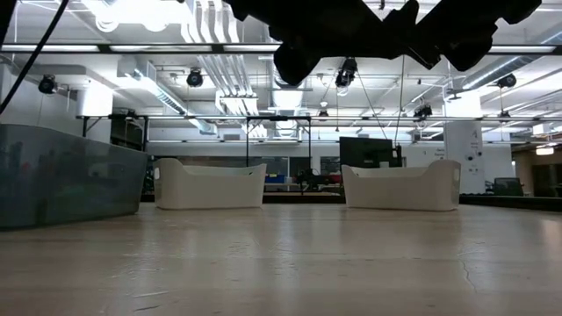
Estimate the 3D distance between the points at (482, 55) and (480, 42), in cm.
4.1
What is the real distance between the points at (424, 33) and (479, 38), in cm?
6.1
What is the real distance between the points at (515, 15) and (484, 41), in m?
0.031
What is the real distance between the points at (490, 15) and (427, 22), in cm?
4.6
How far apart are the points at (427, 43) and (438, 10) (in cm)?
2.7
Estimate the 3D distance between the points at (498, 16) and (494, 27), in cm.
2.1
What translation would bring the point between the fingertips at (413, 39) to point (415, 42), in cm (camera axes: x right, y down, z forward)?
0.2, 0.3, 0.0
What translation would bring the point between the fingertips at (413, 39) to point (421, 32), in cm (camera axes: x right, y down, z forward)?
0.4, -0.2, -0.7
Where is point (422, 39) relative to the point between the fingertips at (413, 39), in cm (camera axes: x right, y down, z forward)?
0.5, 0.3, -0.7
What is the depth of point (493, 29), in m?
0.252
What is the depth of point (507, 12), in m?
0.231
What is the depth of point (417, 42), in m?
0.252
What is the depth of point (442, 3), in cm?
24.1
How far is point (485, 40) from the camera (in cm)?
26.6
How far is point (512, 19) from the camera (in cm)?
26.3
